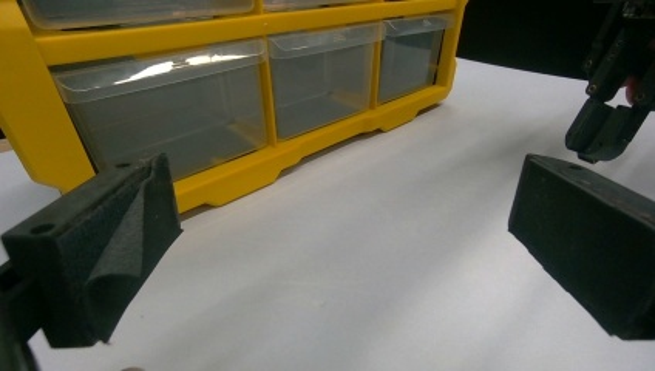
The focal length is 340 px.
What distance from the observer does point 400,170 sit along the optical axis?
0.941 feet

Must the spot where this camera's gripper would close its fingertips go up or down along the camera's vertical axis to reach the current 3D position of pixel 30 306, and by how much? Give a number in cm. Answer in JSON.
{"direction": "down", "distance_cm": 2.5}

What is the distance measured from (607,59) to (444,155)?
0.135m

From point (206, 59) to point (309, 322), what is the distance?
157 millimetres

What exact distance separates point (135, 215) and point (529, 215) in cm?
9.5

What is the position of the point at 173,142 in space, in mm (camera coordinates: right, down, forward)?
(-97, -27, 211)

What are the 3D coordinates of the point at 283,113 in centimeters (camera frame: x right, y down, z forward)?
(-3.4, -5.6, 26.1)

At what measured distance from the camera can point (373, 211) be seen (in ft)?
0.789

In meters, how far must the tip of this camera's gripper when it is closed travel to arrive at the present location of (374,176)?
0.175

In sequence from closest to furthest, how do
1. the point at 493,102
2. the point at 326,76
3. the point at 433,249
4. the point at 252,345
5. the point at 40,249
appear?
the point at 40,249, the point at 252,345, the point at 433,249, the point at 326,76, the point at 493,102

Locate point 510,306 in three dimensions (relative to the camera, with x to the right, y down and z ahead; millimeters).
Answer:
(95, 63, 172)

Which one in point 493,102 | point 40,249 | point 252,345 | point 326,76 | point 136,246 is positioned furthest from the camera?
point 493,102

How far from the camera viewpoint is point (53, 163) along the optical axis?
0.162m

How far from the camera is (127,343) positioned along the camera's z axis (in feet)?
0.511

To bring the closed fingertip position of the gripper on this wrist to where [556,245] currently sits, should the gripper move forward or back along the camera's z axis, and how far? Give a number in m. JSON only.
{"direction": "back", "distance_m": 0.031}

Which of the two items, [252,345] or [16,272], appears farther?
[252,345]

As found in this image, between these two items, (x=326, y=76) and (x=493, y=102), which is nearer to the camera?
(x=326, y=76)

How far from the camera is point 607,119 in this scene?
0.241 metres

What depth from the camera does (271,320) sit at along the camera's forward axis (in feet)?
0.545

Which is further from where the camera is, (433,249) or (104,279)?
(433,249)

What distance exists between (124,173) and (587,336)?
203 mm

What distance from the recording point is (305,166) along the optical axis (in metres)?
0.293

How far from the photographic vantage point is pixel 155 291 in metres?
0.181

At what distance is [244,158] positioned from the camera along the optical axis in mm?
251

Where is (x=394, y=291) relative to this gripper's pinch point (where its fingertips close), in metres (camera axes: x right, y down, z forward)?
(0.032, 0.062, 0.074)

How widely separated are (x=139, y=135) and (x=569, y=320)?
0.826 ft

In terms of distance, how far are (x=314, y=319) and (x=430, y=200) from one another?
0.430ft
